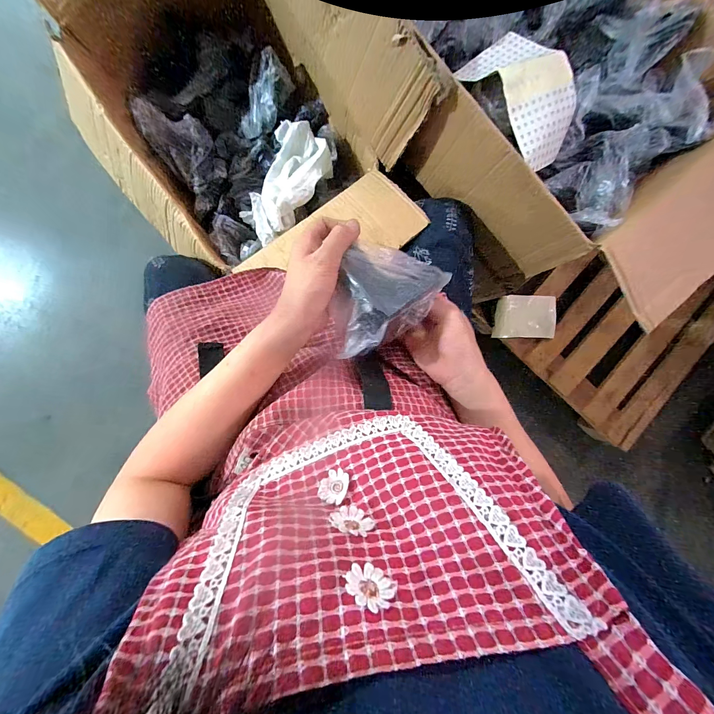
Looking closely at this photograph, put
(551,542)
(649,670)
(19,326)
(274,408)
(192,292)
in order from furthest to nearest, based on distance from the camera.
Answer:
(19,326), (192,292), (274,408), (551,542), (649,670)

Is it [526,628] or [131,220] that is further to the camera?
[131,220]

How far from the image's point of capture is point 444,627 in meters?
0.153

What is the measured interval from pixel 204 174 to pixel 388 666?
2.672 feet

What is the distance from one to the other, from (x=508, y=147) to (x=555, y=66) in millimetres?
156

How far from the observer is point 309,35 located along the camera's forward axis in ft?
1.859

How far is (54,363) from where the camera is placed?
978mm

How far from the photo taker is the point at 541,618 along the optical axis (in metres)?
0.155

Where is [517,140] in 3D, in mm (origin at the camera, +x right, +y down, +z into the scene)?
(240, -324, 459)

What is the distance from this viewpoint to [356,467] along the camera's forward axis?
23.1cm

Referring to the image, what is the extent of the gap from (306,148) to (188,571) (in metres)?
0.705

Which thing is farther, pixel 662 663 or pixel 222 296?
pixel 222 296

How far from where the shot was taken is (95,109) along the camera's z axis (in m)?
0.517

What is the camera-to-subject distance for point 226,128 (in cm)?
66.5

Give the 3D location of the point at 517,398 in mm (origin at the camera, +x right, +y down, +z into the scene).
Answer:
(502, 130, 959)

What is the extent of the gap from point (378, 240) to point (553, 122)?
318 mm

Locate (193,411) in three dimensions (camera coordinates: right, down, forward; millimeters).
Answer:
(-159, 53, 299)

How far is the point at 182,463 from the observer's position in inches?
11.32

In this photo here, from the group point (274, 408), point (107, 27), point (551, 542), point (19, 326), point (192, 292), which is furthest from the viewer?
point (19, 326)

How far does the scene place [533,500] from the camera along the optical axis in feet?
0.674

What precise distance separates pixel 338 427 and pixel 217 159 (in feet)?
2.308

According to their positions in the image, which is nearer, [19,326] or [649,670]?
[649,670]

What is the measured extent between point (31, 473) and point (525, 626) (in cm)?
145.5
